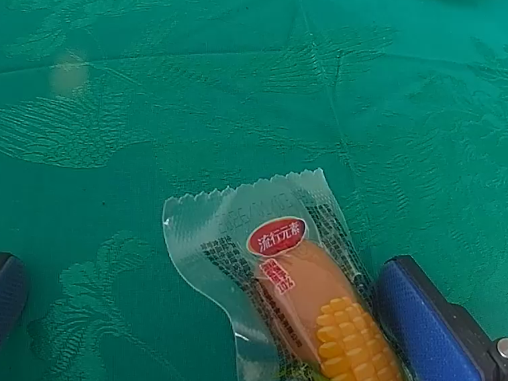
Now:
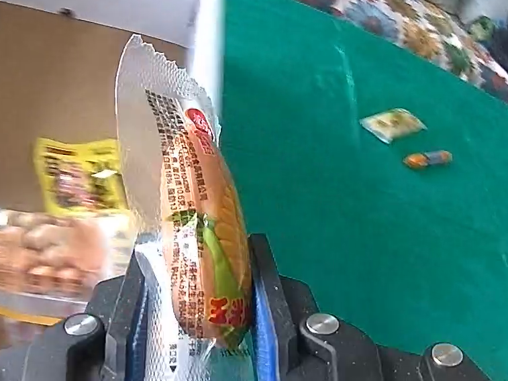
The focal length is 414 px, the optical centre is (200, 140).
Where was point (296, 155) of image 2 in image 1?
[128, 37]
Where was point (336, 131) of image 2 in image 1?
out of view
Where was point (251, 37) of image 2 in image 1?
out of view
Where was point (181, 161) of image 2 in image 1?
moved
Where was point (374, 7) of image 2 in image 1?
out of view
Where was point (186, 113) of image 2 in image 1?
moved
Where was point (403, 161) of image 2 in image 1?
out of view
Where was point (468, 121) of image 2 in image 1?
out of view
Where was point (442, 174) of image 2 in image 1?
out of view
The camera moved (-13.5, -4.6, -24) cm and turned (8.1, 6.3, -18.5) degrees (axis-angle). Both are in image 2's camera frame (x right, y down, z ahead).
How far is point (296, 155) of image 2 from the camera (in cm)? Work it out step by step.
Same point in image 1: (128, 37)
Lens distortion: small
With the camera's turn undone = (128, 37) rotated by (-8.1, -6.3, 18.5) degrees = (111, 71)
Parallax in x = 111 - 296 = -185 px
Pixels from centre = 111 - 200 = -89 px
Depth = (focal length * move right - pixels from centre * move ahead) / parallax = (414 * (-13.5) - (-89) * (-24)) / (-185) = (-5589 - 2136) / (-185) = -7725 / (-185) = 41.8 cm
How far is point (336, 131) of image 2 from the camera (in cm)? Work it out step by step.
Same point in image 1: out of view, so can't triangulate
Depth by eye ≈ 46.2 cm
